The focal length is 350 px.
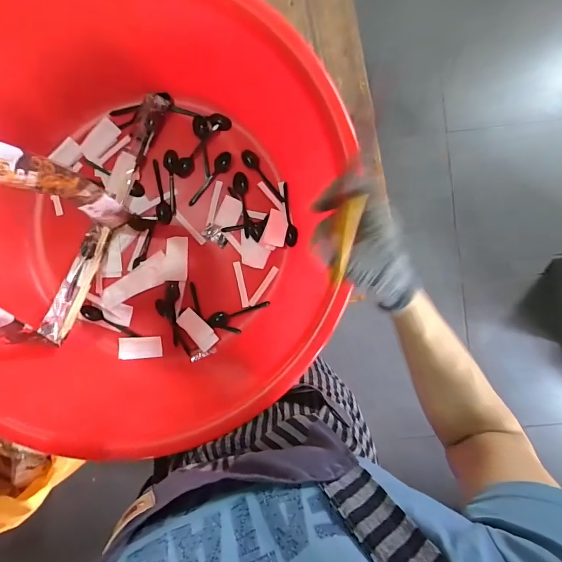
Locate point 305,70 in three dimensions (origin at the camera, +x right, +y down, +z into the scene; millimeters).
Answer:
(33, -292, 484)

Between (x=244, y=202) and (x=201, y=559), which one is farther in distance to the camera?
(x=244, y=202)

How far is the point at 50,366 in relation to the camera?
0.657 metres

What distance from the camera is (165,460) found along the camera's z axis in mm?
513

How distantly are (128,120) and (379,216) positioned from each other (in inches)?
20.73

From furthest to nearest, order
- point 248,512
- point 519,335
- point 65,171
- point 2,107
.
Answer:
point 519,335 → point 2,107 → point 65,171 → point 248,512

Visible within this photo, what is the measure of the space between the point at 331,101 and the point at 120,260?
18.95 inches

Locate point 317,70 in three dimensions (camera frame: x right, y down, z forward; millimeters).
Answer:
(50, -284, 472)

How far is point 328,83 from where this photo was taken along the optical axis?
46.8 cm

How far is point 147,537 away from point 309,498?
0.122 metres

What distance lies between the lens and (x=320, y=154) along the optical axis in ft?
1.857

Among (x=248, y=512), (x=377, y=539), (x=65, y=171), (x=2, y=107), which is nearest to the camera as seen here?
(x=377, y=539)

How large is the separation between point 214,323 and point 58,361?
0.300 m

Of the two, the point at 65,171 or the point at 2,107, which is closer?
the point at 65,171

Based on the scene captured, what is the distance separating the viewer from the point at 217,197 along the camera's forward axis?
0.683 meters

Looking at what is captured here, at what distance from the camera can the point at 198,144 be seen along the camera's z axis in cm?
67.8

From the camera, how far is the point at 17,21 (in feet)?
1.672

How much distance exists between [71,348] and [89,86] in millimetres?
487

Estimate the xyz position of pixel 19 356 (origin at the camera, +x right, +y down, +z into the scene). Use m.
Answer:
(-0.473, 0.136, 0.631)

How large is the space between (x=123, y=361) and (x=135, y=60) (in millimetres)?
555

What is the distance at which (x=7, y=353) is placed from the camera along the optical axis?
0.619 metres

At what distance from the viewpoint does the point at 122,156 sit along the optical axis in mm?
676

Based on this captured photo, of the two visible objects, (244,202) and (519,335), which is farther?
(519,335)
